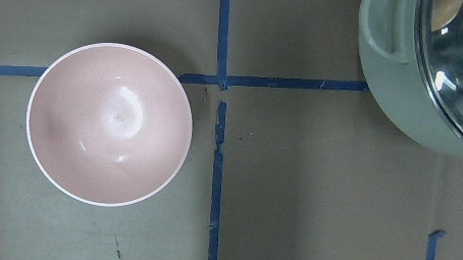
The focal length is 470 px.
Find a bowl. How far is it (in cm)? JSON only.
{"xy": [109, 118], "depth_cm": 48.8}
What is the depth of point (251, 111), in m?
0.49
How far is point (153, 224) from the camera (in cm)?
50.9
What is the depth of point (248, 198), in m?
0.51
